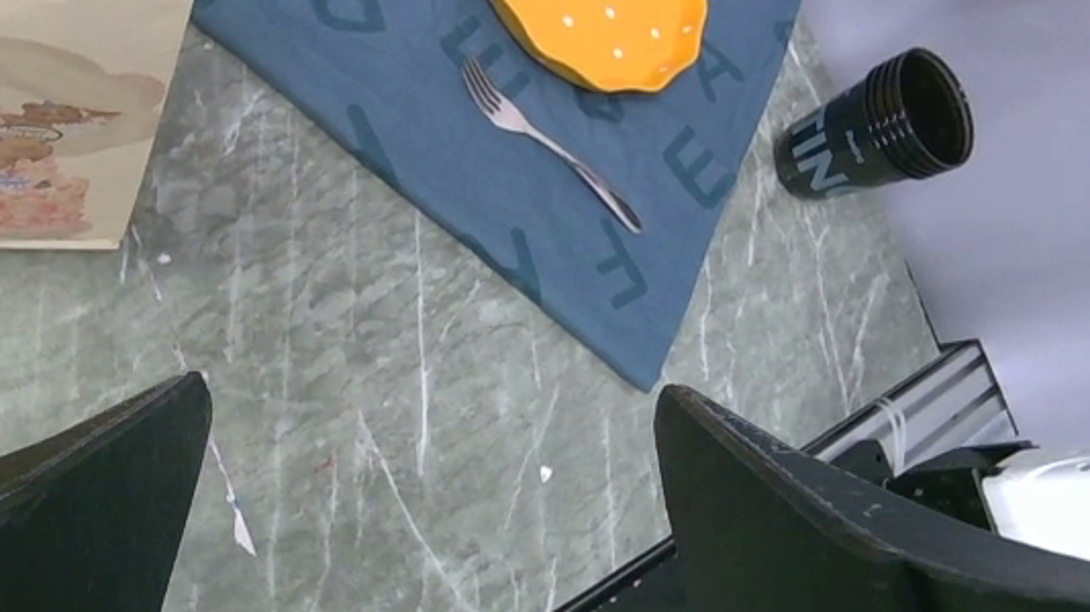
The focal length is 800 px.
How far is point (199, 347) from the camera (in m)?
0.39
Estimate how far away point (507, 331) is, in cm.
48.1
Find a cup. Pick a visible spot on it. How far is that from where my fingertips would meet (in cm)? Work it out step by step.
Where the fingertips would meet: pixel (428, 400), depth ≈ 14.9 cm
Cup: pixel (897, 127), depth ≈ 54.1 cm
Forward = object depth - fingertip depth = 54.1 - 14.9 = 39.2 cm
Right of the fingertips ≈ 30.4 cm
Down from the fingertips ≈ -13.9 cm
Total distance = √(forward² + right² + down²) = √(39.2² + 30.4² + (-13.9)²) = 51.5 cm
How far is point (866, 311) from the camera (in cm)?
65.2
